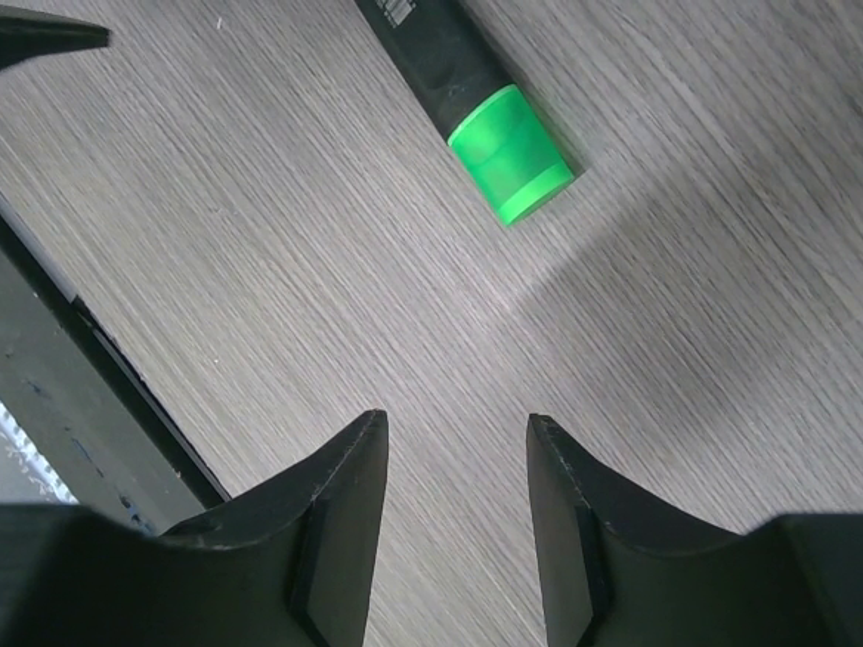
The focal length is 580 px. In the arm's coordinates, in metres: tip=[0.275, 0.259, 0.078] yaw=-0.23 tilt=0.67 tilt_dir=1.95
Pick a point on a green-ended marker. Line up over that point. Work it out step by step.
Green-ended marker: at (432, 40)
Spot straight below the gripper: (532, 351)
Error right in the picture ≈ -0.030 m
Error up in the picture ≈ 0.097 m
Picture right, in the arm's axes = (cos(yaw), sin(yaw)) = (cos(-0.23), sin(-0.23)) = (0.974, -0.228)
Picture up, in the arm's axes = (-sin(yaw), cos(yaw)) = (0.228, 0.974)
Move = error right × picture right + error up × picture up = -0.030 × (0.974, -0.228) + 0.097 × (0.228, 0.974) = (-0.007, 0.101) m
New position = tip + move = (0.275, 0.259) + (-0.007, 0.101) = (0.268, 0.360) m
Length of the move = √((-0.007)² + 0.101²) = 0.101 m
Lined up before moving (within 0.02 m)? 0.101 ≥ 0.02, so no
